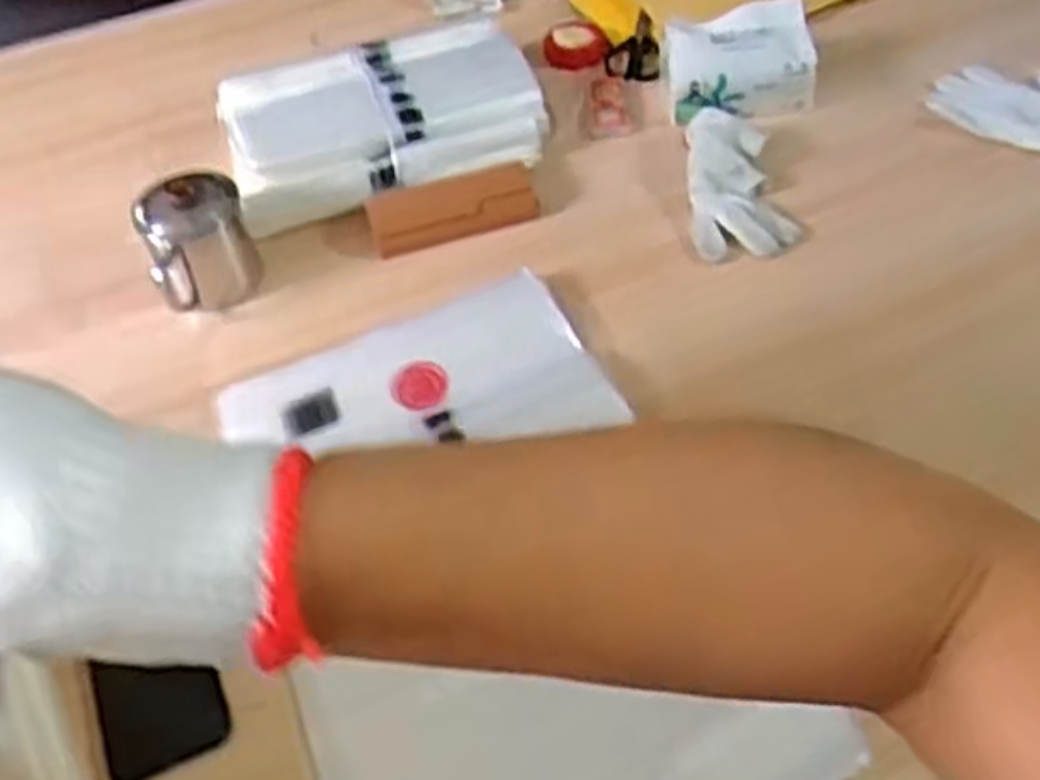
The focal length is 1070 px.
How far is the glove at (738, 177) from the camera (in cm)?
97.8
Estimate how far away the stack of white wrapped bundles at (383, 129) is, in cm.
105.6
